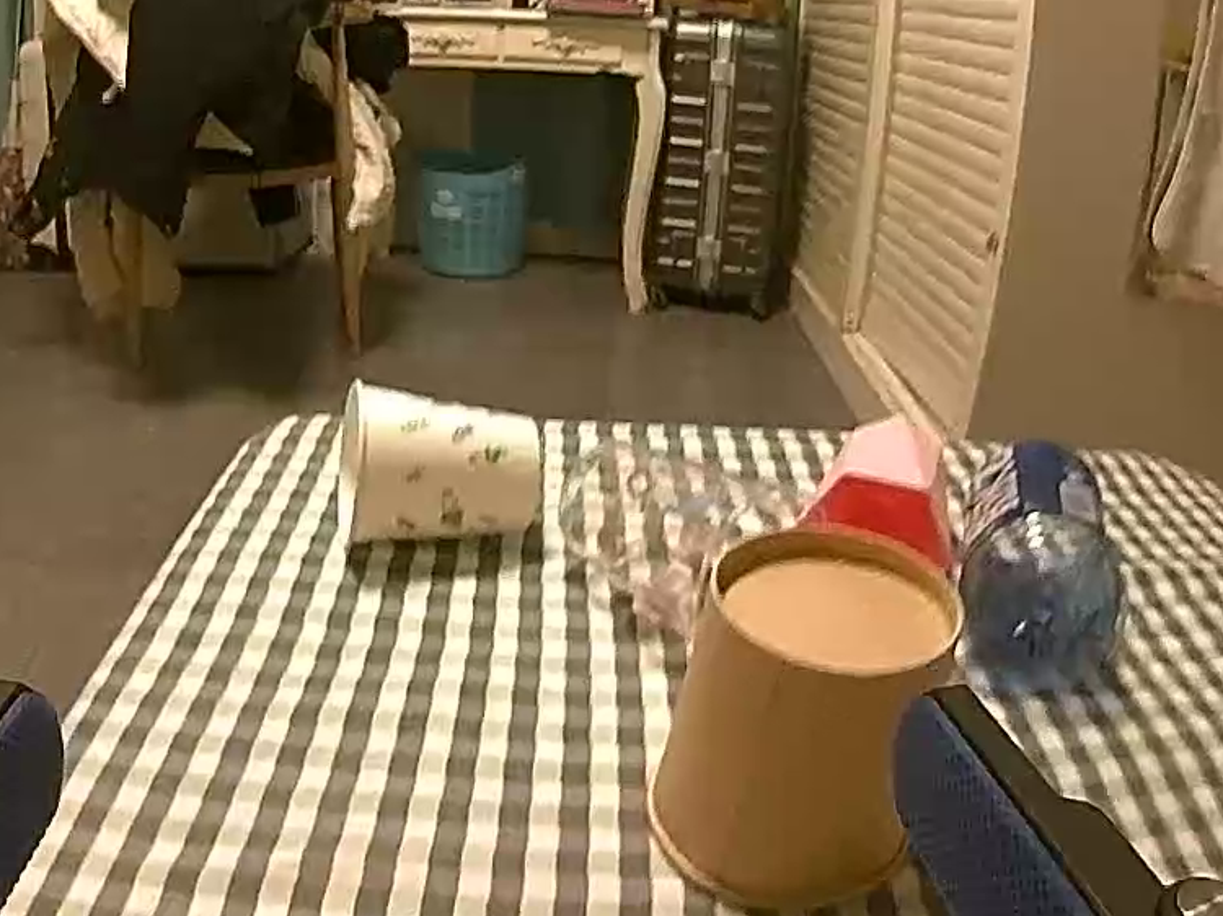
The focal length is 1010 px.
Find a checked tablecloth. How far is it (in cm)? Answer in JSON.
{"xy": [387, 836], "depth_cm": 27.8}
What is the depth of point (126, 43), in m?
1.52
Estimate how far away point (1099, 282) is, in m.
1.11
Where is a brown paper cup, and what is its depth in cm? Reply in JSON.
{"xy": [803, 717], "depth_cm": 23.0}
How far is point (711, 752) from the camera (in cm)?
25.2
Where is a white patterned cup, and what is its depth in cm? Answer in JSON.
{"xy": [436, 462], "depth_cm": 40.5}
